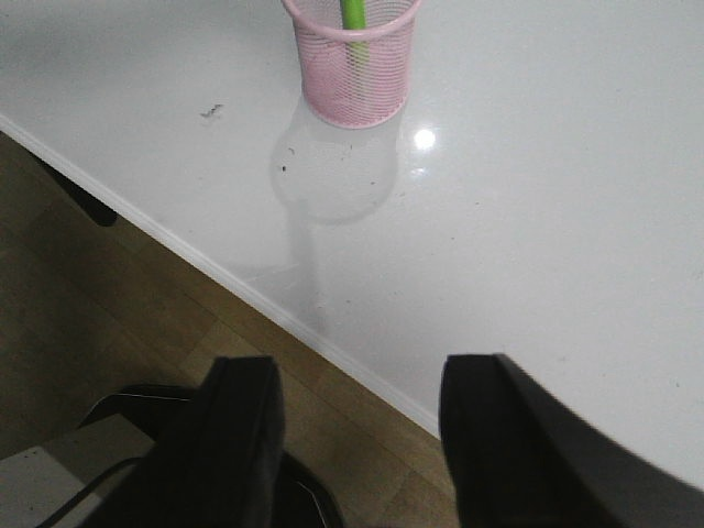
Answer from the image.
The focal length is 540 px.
**Question:** Determine whether the point at (323, 454) or the point at (153, 462) is closer to the camera.
A) the point at (153, 462) B) the point at (323, 454)
**Answer:** A) the point at (153, 462)

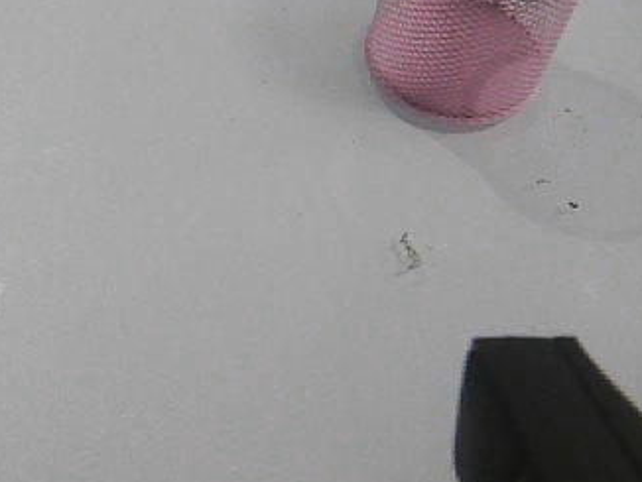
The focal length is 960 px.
**Question:** Determine whether the point at (570, 455) or the point at (274, 264) is closer to the camera.
A) the point at (274, 264) B) the point at (570, 455)
**Answer:** B) the point at (570, 455)

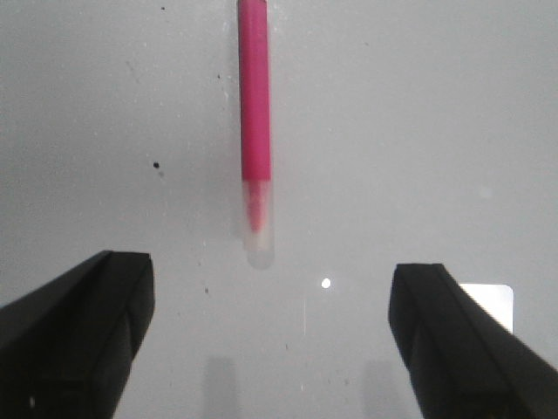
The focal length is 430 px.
**Question:** Determine whether the point at (71, 60) or the point at (105, 277) is closer to the camera.
A) the point at (105, 277) B) the point at (71, 60)
**Answer:** A) the point at (105, 277)

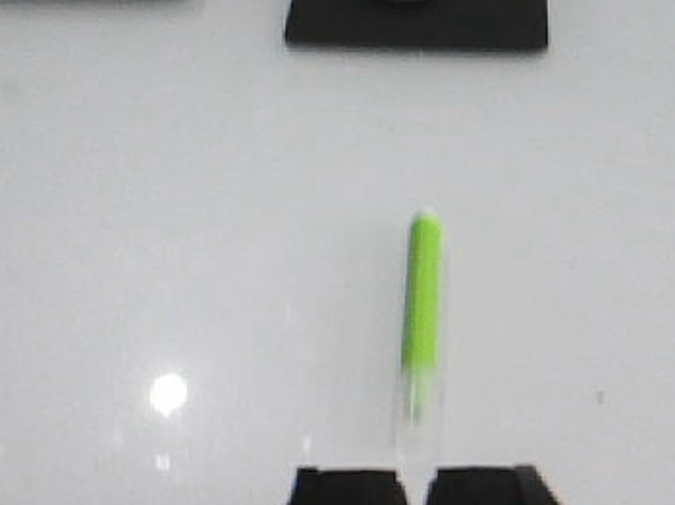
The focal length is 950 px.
**Question:** Determine whether the point at (569, 4) or the point at (645, 270) is closer to the camera.
A) the point at (645, 270) B) the point at (569, 4)
**Answer:** A) the point at (645, 270)

